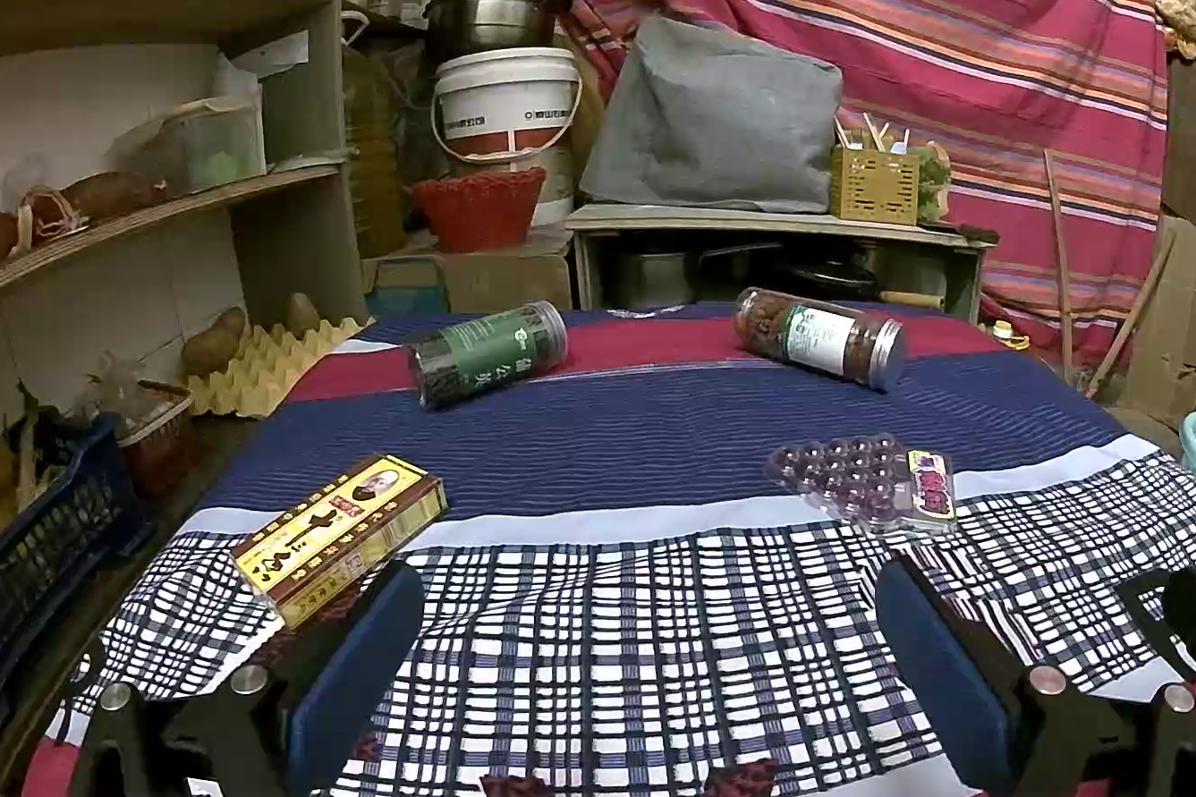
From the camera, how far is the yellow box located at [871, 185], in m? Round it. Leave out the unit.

0.87

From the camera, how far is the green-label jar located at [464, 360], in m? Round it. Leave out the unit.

0.41

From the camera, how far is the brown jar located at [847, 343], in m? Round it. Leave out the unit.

0.41

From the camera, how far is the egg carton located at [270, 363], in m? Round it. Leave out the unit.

0.67

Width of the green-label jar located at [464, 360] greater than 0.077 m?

no

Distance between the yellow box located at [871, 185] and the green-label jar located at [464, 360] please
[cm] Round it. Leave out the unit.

79

